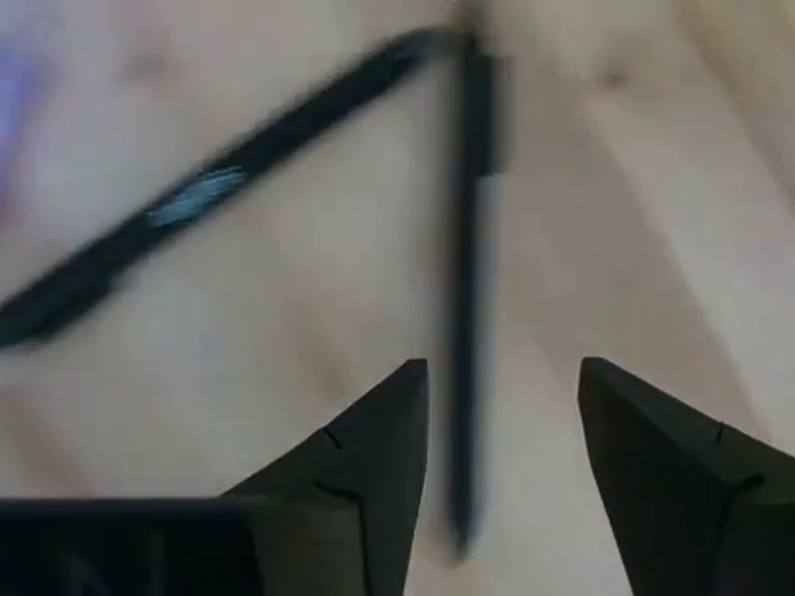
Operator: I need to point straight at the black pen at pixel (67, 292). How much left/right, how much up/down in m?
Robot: left by 0.11, up by 0.01
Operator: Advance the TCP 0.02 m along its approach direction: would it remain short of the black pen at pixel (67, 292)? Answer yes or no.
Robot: yes
